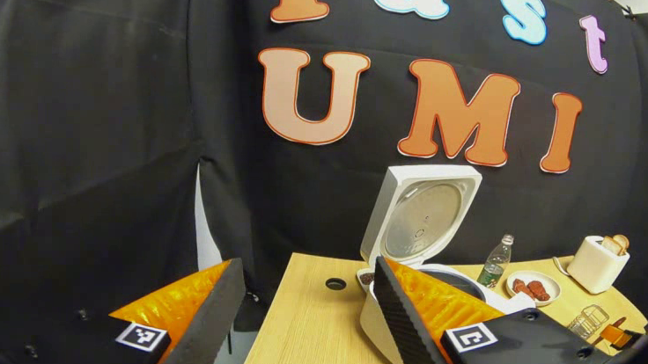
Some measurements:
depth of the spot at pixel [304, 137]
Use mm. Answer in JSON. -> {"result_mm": 838}
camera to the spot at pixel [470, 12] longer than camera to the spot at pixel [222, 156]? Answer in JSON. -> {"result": false}
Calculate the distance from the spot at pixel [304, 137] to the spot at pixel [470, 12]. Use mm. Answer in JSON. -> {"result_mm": 696}
